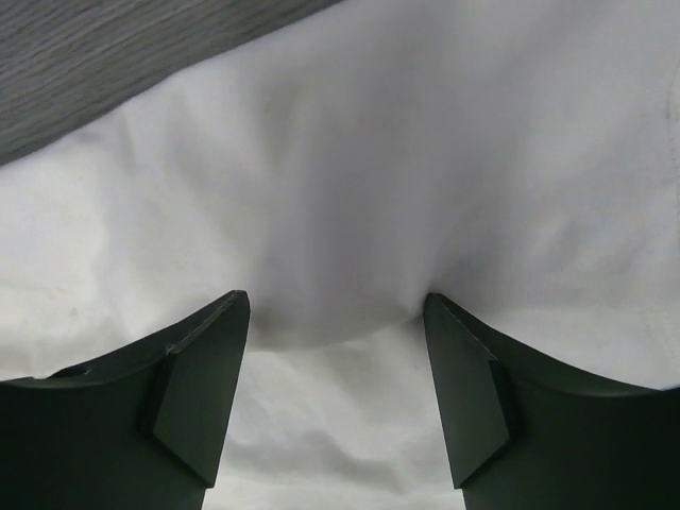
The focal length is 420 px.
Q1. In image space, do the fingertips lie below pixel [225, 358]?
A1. no

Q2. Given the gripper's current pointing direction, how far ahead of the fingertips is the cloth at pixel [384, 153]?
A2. about 30mm

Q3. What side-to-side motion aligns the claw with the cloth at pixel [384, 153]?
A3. right 17mm

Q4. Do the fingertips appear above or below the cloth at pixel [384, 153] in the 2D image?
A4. below

